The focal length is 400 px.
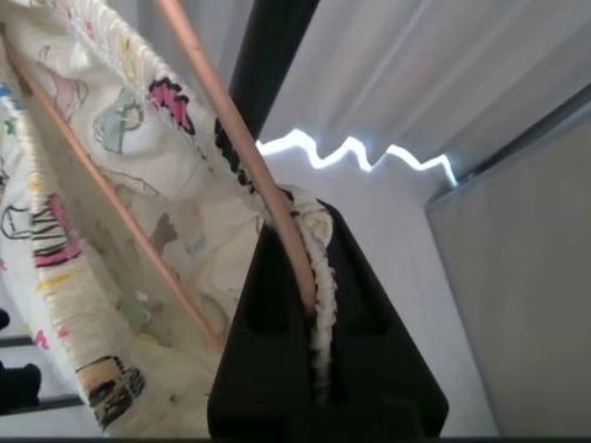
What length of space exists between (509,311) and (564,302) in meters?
0.156

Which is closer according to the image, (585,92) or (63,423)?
(63,423)

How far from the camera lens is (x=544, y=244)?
110.3 cm

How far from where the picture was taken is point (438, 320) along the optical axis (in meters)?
1.282

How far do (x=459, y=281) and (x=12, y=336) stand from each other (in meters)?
1.267

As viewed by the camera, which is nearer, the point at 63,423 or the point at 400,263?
the point at 63,423

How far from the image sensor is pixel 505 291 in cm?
119.4

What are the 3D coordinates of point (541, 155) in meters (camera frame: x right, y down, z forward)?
(0.661, -0.178, 1.128)

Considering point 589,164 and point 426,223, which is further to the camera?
point 426,223

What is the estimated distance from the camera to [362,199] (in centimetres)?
135.7

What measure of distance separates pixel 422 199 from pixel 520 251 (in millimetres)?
374

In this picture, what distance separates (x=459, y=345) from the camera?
1273 mm

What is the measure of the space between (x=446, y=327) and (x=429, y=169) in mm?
574

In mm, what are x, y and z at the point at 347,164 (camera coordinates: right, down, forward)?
(177, -196, 1388)

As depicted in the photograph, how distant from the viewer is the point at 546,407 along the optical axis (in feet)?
3.532

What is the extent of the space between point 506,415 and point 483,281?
0.377 meters

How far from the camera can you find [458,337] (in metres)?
1.282

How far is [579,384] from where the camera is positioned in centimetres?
101.1

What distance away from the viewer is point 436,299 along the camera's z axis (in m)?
1.309

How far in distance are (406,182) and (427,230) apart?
0.602 ft

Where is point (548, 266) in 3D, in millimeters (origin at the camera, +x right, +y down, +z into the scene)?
(658, 117, 1092)
